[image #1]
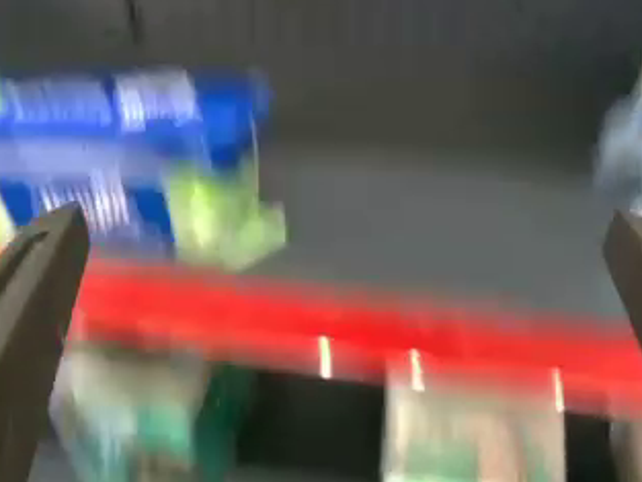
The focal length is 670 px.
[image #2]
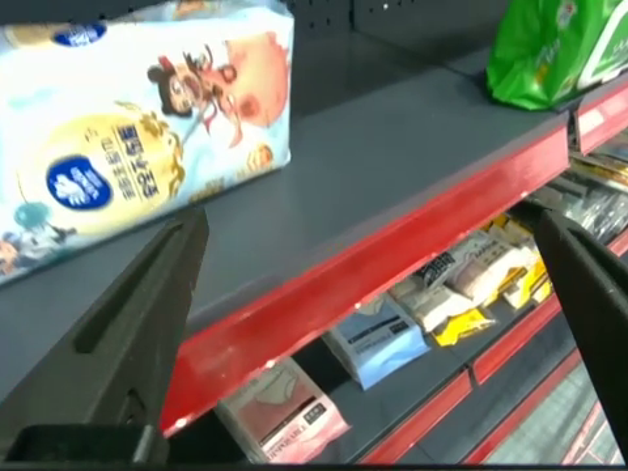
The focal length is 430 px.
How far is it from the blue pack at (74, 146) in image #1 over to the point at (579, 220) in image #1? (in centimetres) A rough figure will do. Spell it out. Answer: Thirty-one centimetres
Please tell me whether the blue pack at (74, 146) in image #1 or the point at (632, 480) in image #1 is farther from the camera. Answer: The point at (632, 480) in image #1
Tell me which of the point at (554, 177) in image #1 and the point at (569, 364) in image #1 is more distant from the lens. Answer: The point at (554, 177) in image #1
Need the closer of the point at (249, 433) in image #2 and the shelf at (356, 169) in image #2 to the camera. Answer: The shelf at (356, 169) in image #2
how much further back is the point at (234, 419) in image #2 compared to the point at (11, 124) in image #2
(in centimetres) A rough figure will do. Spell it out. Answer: Thirty-seven centimetres
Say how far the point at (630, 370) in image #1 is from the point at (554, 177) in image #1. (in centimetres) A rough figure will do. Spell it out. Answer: Sixteen centimetres
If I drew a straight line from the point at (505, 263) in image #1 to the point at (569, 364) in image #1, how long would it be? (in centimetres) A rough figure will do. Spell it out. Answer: Seven centimetres
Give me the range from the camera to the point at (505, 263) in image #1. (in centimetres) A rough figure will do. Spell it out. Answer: Forty-one centimetres
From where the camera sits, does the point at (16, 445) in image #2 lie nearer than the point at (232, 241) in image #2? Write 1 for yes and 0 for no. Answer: 1
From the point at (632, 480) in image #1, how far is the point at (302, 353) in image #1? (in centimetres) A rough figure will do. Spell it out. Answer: Fifty-one centimetres
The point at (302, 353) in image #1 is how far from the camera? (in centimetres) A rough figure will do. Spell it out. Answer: Thirty-nine centimetres
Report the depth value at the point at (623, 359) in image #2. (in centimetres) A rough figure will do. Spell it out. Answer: Nine centimetres
